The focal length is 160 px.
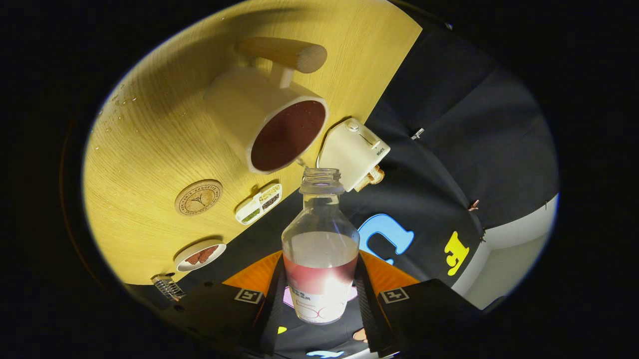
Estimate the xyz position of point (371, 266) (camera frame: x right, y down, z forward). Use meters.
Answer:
(0.036, 0.070, 0.106)

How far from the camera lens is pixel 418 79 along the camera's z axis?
0.615 meters

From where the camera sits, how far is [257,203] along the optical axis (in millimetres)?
379

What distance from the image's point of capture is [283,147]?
0.143 metres

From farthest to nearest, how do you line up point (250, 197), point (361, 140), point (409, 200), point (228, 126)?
point (409, 200)
point (361, 140)
point (250, 197)
point (228, 126)

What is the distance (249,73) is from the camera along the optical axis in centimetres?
9.5

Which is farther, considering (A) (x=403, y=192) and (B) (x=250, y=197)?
(A) (x=403, y=192)

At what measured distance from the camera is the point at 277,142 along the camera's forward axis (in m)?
0.143

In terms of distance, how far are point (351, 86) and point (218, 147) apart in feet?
1.112

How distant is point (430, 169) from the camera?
1.005 meters

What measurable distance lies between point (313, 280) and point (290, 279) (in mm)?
24

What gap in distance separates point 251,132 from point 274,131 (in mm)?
75

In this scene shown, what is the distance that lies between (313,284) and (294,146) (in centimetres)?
13.4

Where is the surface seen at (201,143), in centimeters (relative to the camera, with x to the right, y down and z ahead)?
(-15.2, -6.1, 15.6)

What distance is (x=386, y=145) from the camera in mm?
445

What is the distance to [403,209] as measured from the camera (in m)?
0.841

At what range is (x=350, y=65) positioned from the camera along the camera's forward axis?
24.7cm

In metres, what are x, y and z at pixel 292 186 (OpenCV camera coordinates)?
(-0.117, 0.003, 0.596)

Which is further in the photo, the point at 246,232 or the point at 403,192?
the point at 403,192

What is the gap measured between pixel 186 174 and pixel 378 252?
2.692 ft

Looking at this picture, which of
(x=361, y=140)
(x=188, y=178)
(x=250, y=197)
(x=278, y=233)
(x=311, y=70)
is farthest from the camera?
(x=278, y=233)

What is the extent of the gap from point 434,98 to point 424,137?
1.086ft

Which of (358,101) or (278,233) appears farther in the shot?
(278,233)
